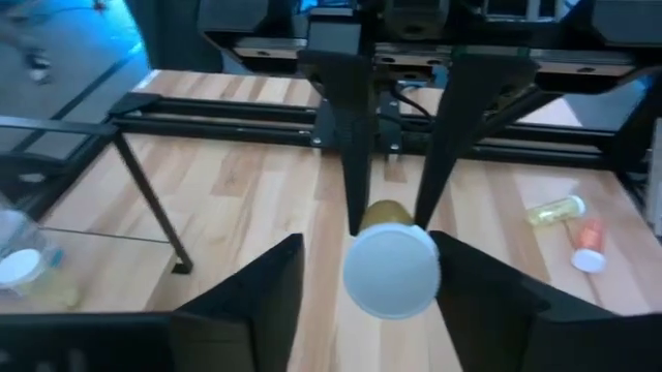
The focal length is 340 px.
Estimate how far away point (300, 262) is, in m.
0.093
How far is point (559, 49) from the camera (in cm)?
12.7
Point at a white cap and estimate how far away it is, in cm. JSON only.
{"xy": [391, 272], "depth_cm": 9.0}
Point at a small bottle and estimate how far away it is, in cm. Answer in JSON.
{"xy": [566, 208], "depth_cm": 39.5}
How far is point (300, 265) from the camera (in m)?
0.093
